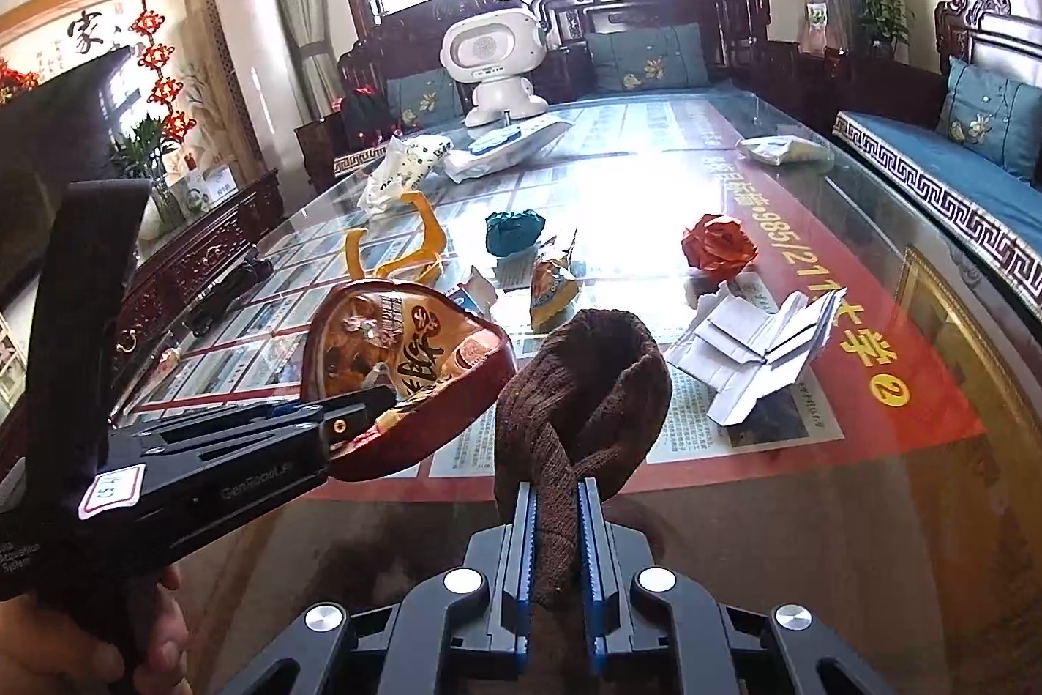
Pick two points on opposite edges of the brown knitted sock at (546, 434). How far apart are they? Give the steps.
True size ≈ 4.5 cm
Edges: (497, 404), (625, 482)
Size in pixels = sqrt((625 - 497)^2 + (482 - 404)^2) = 150 px
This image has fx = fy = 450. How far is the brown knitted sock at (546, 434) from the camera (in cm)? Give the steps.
Distance from the camera = focal length * true size / size in pixels = 450 * 4.5 / 150 = 13.5 cm
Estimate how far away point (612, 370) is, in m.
0.137
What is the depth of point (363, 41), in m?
1.732
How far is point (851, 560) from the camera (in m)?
0.136
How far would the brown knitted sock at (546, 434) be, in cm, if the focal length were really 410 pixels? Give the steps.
Distance from the camera = focal length * true size / size in pixels = 410 * 4.5 / 150 = 12.3 cm
